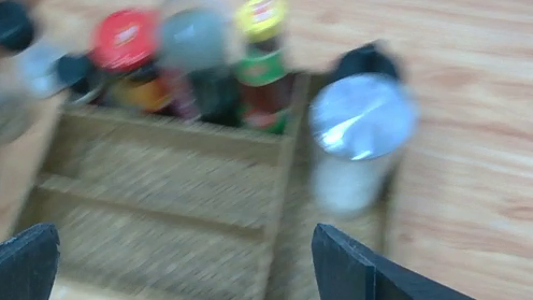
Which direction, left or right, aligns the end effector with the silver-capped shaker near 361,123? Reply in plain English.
Right, I think.
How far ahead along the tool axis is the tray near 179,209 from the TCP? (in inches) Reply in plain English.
That'd be 8.0 in.
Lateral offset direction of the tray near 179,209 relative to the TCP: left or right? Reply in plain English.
Left, judging by the image.
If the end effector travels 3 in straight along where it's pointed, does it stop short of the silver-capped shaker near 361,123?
Yes.
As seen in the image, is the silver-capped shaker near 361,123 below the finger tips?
No.
